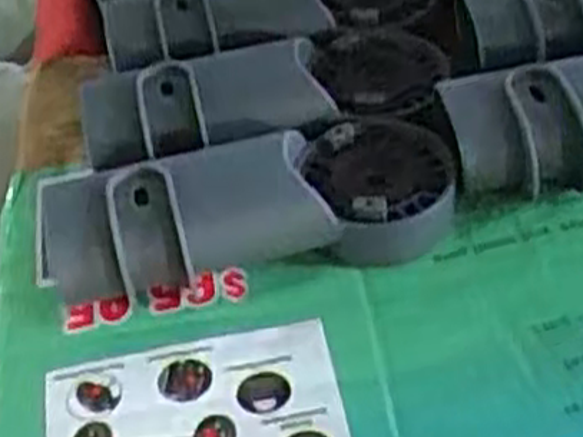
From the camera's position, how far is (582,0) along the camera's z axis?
19.82 inches

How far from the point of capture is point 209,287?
428 millimetres

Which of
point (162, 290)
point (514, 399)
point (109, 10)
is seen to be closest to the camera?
point (514, 399)

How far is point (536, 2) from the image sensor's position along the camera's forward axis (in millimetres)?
504

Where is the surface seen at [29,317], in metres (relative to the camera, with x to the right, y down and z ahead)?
(-0.104, 0.039, 0.432)

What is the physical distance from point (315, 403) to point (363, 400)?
17 mm

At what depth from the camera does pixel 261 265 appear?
428mm

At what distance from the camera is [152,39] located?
52.2cm

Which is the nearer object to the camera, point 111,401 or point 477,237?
point 111,401

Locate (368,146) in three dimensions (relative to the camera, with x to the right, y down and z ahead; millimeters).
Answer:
(33, -31, 458)

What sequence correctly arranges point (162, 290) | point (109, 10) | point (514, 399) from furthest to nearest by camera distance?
1. point (109, 10)
2. point (162, 290)
3. point (514, 399)

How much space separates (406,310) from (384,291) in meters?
0.012

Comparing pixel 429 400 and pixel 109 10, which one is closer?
pixel 429 400

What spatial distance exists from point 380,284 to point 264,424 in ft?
0.264

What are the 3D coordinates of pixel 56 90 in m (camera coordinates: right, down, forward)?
(-0.112, -0.061, 0.522)

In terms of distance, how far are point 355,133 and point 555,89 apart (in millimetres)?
86

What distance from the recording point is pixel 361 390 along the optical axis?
389 mm

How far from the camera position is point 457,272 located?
1.404 ft

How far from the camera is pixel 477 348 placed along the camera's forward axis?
15.78 inches

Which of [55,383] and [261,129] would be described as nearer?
[55,383]

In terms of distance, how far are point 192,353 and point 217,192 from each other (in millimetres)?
68

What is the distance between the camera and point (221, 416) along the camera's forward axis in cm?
38.3

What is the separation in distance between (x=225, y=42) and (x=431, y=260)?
0.511 feet
